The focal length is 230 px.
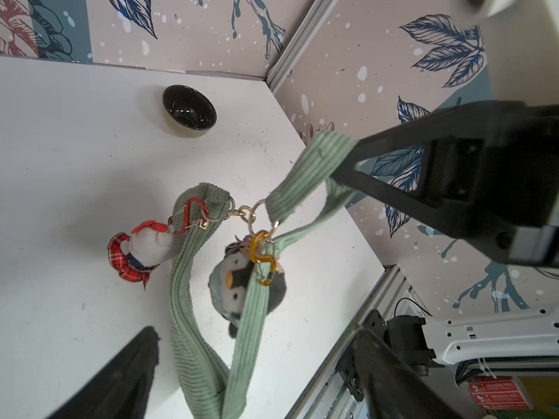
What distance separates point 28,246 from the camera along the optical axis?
274mm

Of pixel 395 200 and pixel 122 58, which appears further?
pixel 122 58

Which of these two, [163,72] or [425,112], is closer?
[163,72]

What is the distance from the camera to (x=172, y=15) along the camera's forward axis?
1.698 feet

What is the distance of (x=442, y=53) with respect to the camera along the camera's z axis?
1.905ft

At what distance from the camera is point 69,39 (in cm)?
41.9

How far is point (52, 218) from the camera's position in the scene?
0.299 metres

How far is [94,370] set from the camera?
266 millimetres

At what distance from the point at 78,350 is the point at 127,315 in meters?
0.059

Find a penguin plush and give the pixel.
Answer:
(232, 288)

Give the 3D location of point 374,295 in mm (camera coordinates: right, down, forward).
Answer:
(247, 214, 656)

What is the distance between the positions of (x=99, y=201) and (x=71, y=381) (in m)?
0.221

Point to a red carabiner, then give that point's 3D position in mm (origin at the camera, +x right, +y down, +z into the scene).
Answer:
(190, 213), at (-85, 4, 218)

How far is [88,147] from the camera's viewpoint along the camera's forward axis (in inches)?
14.53

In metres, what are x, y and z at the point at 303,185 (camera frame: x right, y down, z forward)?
(0.015, -0.015, 0.156)

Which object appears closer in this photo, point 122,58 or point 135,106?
point 135,106

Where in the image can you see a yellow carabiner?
(262,254)

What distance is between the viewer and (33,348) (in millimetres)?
242

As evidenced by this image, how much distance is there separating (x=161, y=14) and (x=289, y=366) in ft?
2.402

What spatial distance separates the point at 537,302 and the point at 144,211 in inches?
34.52
